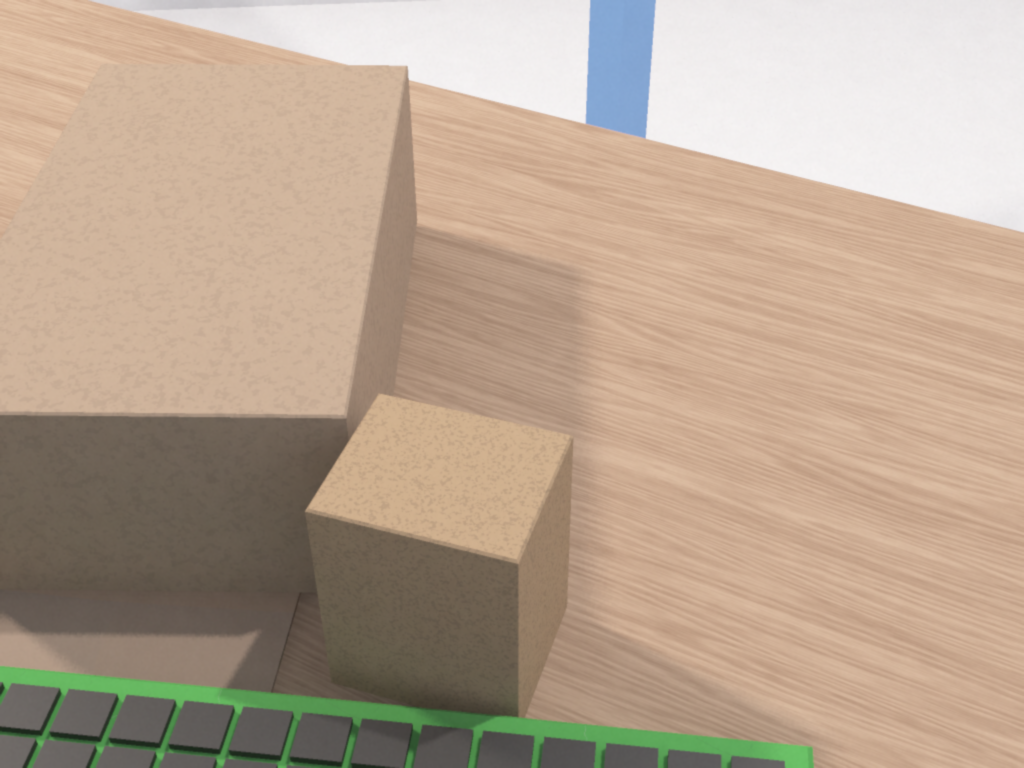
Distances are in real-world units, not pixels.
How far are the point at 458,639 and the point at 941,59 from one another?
8.198 ft

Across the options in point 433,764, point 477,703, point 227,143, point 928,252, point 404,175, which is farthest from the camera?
point 928,252

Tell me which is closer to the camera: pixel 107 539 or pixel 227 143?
pixel 107 539

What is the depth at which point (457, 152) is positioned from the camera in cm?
70.1

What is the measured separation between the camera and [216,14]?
278.4 centimetres

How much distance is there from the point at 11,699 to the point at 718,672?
230 millimetres

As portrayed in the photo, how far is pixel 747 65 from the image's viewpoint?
2591 mm

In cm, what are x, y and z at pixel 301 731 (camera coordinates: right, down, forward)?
(-6.5, 10.7, 39.6)

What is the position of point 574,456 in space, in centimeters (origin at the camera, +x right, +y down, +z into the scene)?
(2.5, 2.9, 51.7)

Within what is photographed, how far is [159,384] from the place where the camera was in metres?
0.416

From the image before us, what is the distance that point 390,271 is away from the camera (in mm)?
526

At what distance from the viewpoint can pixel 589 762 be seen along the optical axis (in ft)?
1.270

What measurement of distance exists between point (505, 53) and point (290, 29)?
0.472 metres

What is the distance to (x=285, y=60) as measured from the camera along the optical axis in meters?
0.786

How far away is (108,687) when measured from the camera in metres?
0.412

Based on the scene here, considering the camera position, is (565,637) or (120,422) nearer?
(120,422)

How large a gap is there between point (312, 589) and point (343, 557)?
0.077 metres

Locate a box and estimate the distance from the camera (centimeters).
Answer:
(443,557), 37.1 centimeters
